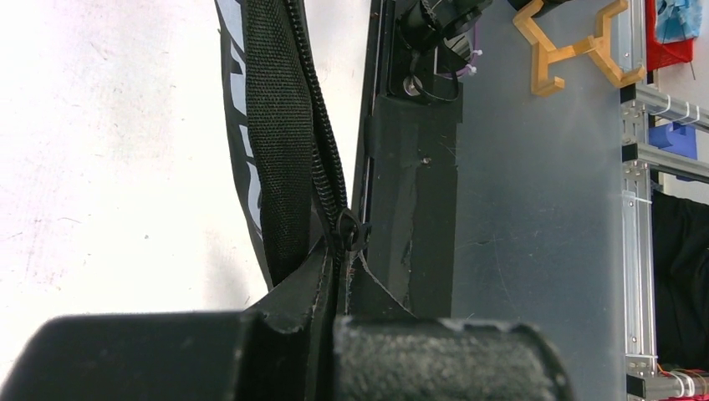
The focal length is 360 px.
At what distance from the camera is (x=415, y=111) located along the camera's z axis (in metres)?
0.51

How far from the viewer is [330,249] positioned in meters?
0.12

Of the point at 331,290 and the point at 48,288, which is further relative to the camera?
the point at 48,288

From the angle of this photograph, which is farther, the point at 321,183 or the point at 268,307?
the point at 321,183

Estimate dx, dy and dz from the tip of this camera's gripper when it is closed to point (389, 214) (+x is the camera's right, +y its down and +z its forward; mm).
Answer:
(54, -5, 330)

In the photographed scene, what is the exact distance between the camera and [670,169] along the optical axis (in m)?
0.70

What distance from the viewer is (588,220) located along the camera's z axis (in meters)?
0.62

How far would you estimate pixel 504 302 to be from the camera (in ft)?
1.76

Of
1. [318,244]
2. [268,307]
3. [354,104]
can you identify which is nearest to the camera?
[268,307]

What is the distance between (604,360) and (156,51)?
0.80 m

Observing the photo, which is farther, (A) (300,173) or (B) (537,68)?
(B) (537,68)

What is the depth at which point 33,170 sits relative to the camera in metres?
0.34

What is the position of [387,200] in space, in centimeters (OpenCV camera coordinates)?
(4.6, -0.7, 48.1)

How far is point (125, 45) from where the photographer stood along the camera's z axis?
38.1cm

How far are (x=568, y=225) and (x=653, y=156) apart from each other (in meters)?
0.25

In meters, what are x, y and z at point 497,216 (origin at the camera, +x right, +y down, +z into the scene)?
(0.220, 0.018, 0.547)

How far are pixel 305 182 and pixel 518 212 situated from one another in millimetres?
530

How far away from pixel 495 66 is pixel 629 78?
1.015ft

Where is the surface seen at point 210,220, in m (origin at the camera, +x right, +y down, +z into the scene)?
(-0.156, 0.017, 0.396)

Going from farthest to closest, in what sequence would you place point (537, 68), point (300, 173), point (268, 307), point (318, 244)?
point (537, 68)
point (318, 244)
point (300, 173)
point (268, 307)

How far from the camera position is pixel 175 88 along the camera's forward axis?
15.58 inches

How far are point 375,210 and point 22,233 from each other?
0.37 meters

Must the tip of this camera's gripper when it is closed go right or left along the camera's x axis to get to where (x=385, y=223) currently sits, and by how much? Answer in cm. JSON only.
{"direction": "right", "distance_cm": 4.8}

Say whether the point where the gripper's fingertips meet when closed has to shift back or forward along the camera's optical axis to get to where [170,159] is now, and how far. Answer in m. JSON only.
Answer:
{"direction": "forward", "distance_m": 0.237}

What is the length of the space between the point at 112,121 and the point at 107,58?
6.7 centimetres

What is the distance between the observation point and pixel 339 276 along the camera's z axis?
0.335 feet

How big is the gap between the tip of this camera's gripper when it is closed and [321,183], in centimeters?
4.1
